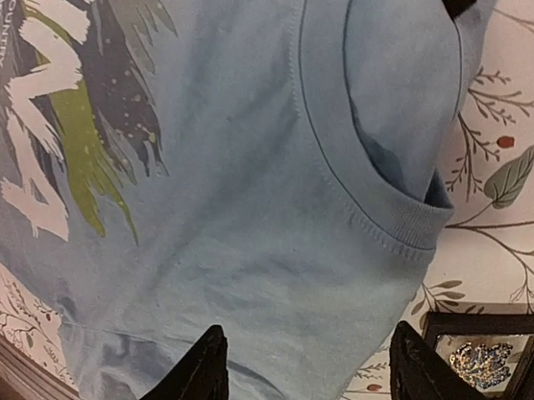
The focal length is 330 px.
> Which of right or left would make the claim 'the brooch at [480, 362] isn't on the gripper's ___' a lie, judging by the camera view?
right
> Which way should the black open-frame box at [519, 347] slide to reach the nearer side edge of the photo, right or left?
right
